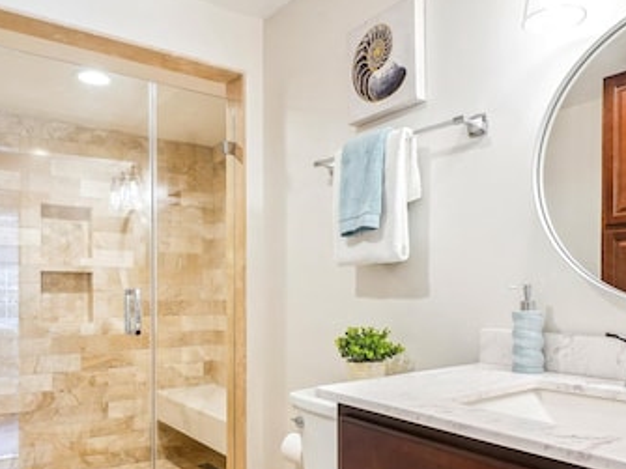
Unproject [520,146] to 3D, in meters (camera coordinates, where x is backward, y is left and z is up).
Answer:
(-1.46, -0.53, 0.22)

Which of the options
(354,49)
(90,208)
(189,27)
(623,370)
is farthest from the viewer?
(90,208)

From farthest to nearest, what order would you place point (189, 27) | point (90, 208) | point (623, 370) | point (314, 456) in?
point (90, 208), point (189, 27), point (314, 456), point (623, 370)

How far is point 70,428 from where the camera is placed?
274 centimetres

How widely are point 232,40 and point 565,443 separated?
2197 millimetres

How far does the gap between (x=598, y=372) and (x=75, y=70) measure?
2309 millimetres

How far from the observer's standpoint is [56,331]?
2.70 metres

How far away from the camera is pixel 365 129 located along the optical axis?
1972 millimetres

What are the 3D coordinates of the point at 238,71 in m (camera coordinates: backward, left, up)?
(-2.49, 0.32, 0.68)

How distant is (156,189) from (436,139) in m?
1.60

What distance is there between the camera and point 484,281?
1509 millimetres

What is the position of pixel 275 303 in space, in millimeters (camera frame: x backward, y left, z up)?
(-2353, 159, -301)

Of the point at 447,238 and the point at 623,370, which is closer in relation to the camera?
the point at 623,370

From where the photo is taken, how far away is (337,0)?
2149mm

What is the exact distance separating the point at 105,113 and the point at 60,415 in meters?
1.50

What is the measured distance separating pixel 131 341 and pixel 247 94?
1.33 m

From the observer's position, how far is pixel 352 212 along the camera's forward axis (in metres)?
1.75

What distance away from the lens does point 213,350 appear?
2715 mm

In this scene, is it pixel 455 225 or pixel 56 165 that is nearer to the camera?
pixel 455 225

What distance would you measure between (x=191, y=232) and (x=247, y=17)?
1.02 meters

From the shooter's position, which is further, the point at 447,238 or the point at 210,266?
the point at 210,266

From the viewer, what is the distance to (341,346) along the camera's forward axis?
168 cm

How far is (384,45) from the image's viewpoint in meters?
1.88
